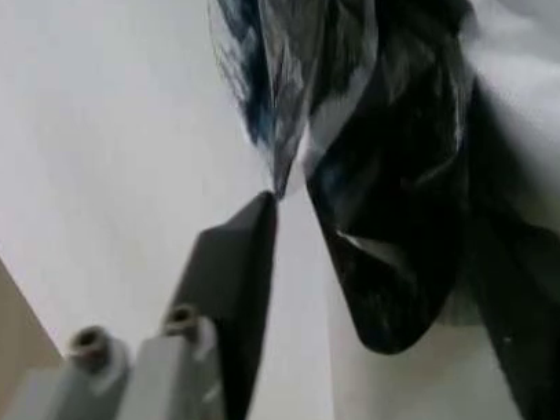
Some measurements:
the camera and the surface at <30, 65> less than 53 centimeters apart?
Yes.
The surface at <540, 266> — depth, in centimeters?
9.1 centimeters.
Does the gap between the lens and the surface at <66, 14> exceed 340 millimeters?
No.
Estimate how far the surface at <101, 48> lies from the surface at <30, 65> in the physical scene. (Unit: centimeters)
11.5 centimeters.
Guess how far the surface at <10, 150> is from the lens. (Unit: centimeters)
47.2 centimeters.
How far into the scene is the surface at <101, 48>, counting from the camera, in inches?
10.3 inches.
